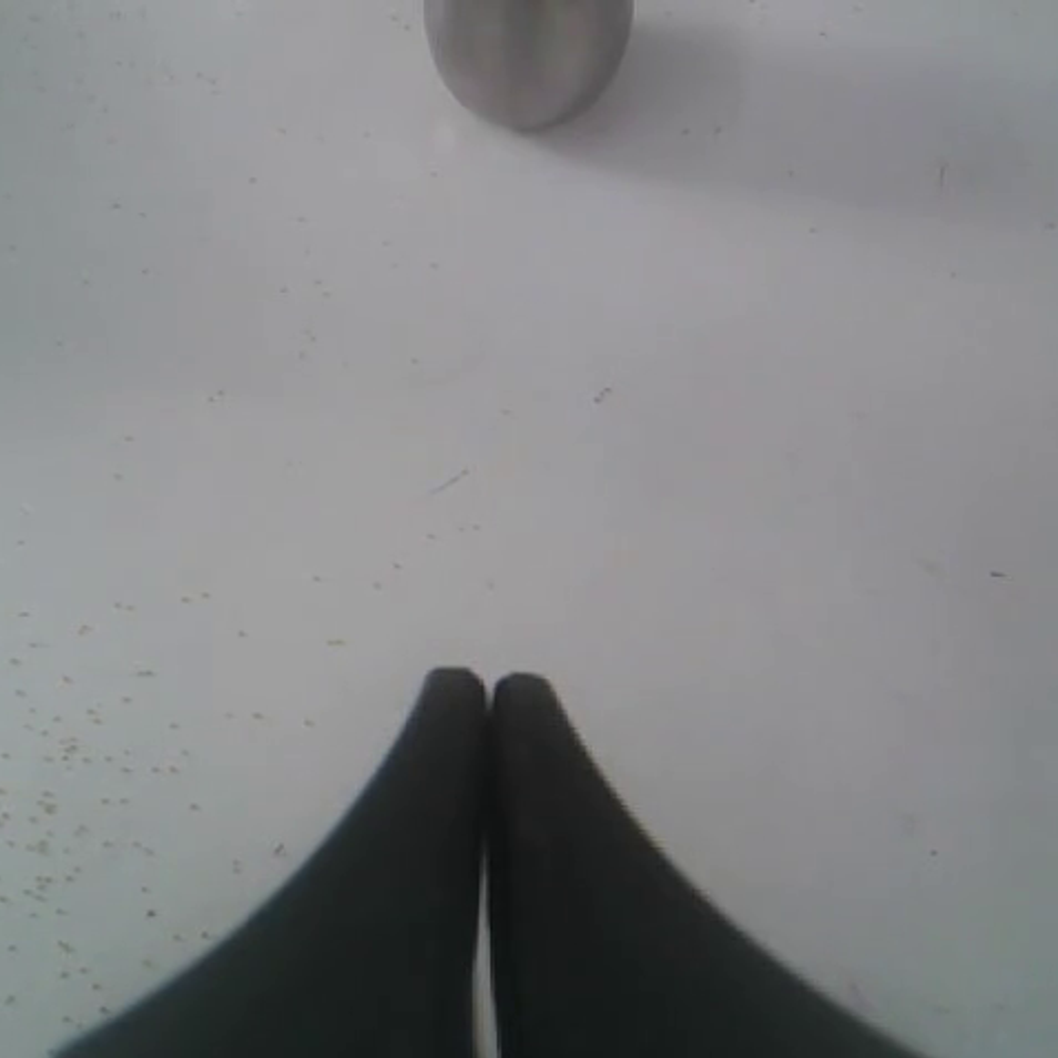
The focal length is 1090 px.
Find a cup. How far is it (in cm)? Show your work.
Position in the image: (529, 52)
Endpoints: (435, 66), (617, 66)
Span in pixels = 617 - 435 = 182 px
Real span ≈ 6.6 cm
Distance from the camera = focal length * real span / span in pixels = 1090 * 6.6 / 182 = 39.5 cm
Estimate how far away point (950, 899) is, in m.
0.33
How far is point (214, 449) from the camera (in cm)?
37.0
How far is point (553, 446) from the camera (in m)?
0.37
